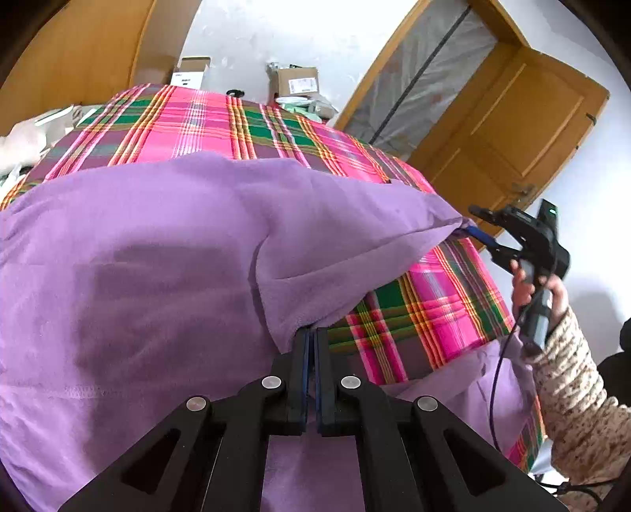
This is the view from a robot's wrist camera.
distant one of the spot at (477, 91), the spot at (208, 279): The spot at (477, 91).
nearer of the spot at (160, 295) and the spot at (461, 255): The spot at (160, 295).
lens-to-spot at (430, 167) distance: 157cm.
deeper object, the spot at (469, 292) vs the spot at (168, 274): The spot at (469, 292).
